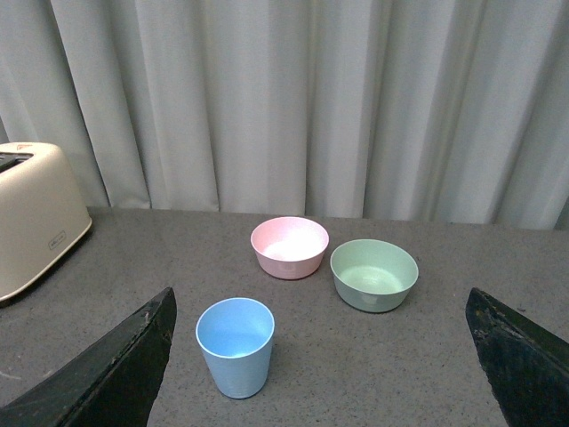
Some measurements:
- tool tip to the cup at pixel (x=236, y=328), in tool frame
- 2.5 inches to the left, 9.3 inches down and 8.1 inches forward.
